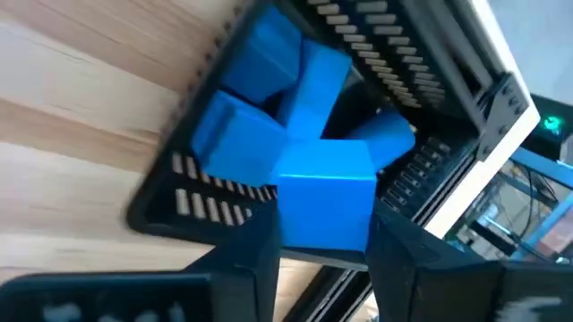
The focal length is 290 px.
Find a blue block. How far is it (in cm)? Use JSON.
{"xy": [327, 178], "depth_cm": 8.8}
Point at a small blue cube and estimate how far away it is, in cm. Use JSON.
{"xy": [385, 132], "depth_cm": 16.4}
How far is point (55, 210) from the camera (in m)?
0.131
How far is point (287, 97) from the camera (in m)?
0.140
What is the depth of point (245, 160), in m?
0.120
